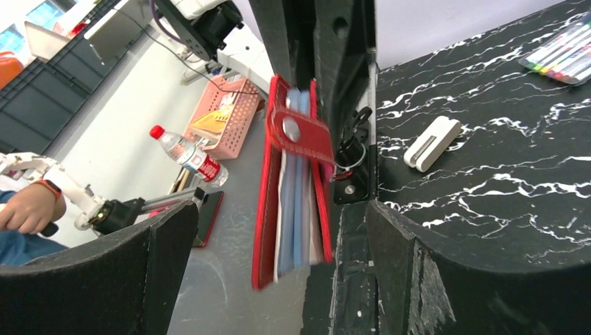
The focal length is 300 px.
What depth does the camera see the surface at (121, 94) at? 226.0 centimeters
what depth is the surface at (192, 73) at 137.0 centimeters
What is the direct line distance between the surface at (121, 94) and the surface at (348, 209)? 230.7 centimeters
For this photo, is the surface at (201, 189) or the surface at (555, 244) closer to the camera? The surface at (555, 244)
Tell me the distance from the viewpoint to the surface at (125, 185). 211.6 centimeters
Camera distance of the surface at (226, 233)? 70.1 centimeters
